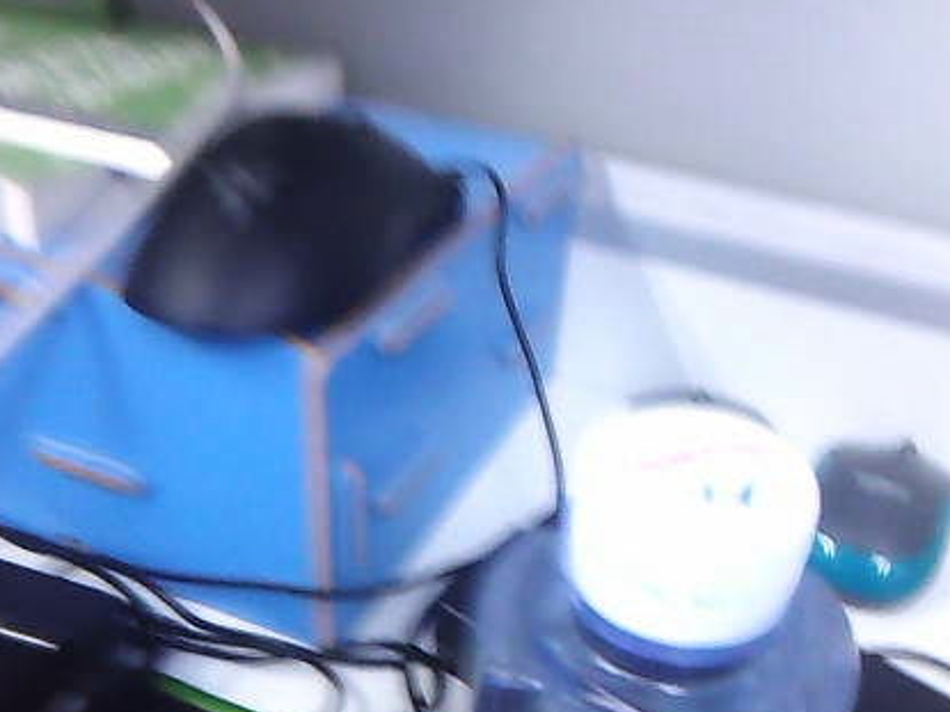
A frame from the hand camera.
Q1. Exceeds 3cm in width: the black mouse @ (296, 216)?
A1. yes

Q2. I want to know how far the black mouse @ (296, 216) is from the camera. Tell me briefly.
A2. Seen from the camera, the black mouse @ (296, 216) lies at a depth of 294mm.

